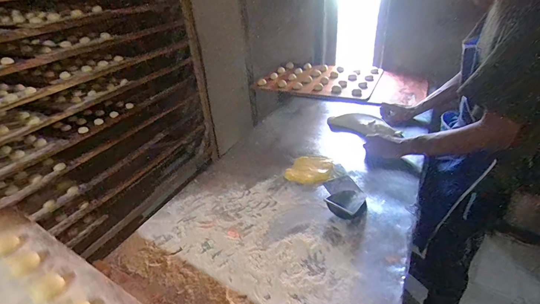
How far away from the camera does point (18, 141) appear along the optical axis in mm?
1367

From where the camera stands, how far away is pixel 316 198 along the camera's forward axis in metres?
0.815

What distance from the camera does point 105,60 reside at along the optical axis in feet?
5.199

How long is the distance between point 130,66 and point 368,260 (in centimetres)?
163.4

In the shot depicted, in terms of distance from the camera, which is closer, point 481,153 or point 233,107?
point 481,153

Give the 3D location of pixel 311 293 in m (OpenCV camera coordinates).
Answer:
(0.085, 0.287, 0.596)

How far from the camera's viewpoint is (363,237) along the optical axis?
27.49 inches

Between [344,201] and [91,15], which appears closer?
[344,201]

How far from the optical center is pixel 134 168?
1852 millimetres

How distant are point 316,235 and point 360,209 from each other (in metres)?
0.142

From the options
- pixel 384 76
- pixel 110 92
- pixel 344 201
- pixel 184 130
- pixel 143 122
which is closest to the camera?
pixel 344 201

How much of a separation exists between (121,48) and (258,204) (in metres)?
1.344

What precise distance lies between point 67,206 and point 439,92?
182.8 centimetres

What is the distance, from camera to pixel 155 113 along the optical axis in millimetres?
1885

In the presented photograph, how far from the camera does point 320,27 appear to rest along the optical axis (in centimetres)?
153.3

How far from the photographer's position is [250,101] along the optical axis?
2.198 meters

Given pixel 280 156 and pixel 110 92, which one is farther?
pixel 110 92

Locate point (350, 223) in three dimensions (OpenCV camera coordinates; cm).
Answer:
(20.0, 17.9, 73.1)

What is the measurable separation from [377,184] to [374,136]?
20.0 cm

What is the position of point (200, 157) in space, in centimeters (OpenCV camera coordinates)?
(-55.0, 4.5, 231.6)

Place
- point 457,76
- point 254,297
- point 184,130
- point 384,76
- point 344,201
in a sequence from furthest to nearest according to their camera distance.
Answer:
point 184,130 > point 384,76 > point 457,76 > point 344,201 > point 254,297

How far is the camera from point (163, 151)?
204.7cm

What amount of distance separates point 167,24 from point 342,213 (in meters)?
1.615
